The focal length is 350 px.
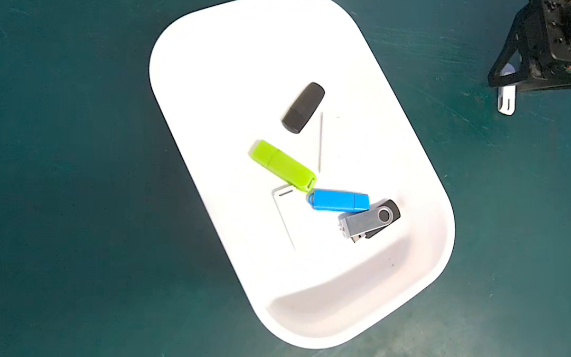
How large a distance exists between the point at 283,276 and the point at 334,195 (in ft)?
0.241

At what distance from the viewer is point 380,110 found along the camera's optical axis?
284mm

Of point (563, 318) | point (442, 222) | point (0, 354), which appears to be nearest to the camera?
point (442, 222)

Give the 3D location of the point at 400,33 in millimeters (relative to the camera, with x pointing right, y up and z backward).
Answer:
(123, 145, -359)

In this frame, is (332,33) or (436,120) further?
(436,120)

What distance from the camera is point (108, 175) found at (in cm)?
30.1

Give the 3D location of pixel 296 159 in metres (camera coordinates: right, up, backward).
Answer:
(0.012, 0.014, -0.304)

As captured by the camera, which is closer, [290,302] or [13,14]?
[290,302]

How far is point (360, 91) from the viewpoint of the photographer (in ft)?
0.987

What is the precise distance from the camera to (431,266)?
0.240m

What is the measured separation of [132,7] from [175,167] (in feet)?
0.461

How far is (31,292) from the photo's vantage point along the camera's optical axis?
0.281 metres

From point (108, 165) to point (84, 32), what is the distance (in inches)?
4.25

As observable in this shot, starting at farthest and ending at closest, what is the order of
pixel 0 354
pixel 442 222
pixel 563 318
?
pixel 563 318, pixel 0 354, pixel 442 222

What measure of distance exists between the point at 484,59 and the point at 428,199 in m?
0.203

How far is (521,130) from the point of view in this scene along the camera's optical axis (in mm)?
345

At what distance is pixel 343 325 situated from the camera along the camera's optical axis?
24.0 cm

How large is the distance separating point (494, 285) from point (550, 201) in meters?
0.114

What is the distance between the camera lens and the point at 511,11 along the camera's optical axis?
1.247 feet

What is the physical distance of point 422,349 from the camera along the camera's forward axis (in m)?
0.289

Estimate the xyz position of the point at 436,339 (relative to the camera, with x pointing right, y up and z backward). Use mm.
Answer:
(132, -131, -291)

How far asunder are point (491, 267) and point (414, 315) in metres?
0.091
